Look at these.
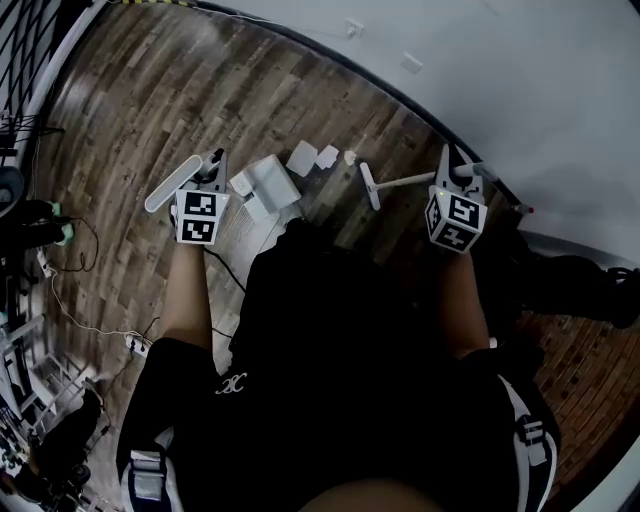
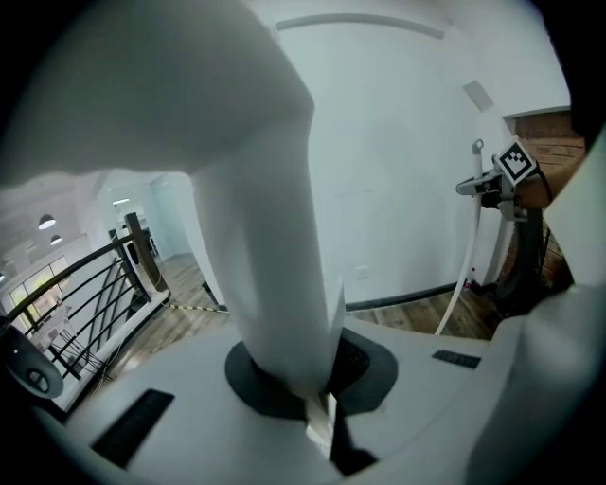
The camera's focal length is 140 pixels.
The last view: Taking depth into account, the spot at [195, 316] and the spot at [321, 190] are 67 inches apart.
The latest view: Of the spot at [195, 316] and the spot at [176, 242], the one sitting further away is the spot at [176, 242].
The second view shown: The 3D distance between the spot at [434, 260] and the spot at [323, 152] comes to 42 inches.
